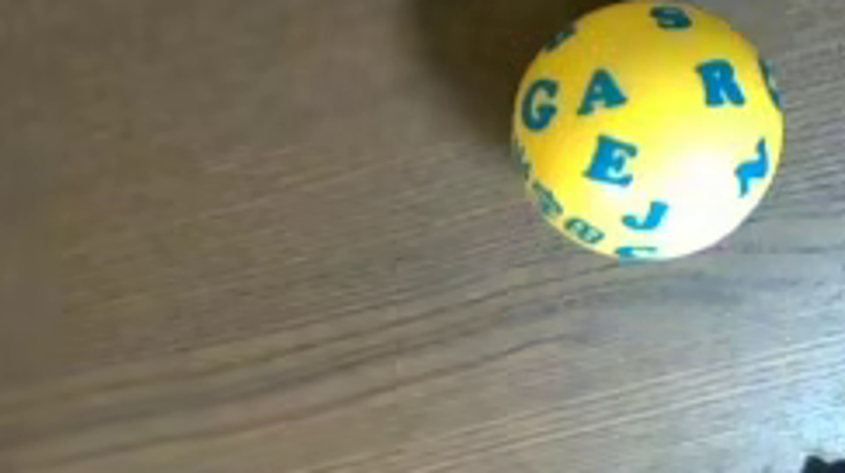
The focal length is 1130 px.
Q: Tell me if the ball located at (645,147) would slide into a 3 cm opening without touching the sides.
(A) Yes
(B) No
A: (B) No
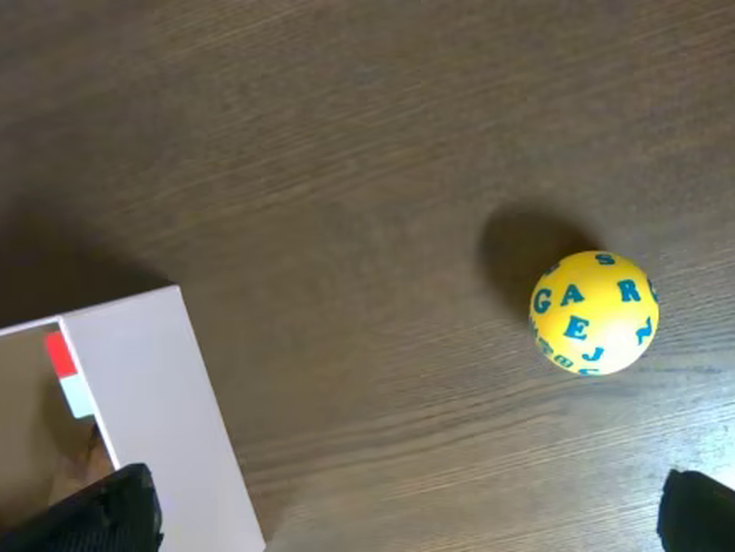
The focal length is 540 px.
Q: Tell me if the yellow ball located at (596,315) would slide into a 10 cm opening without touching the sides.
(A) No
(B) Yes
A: (B) Yes
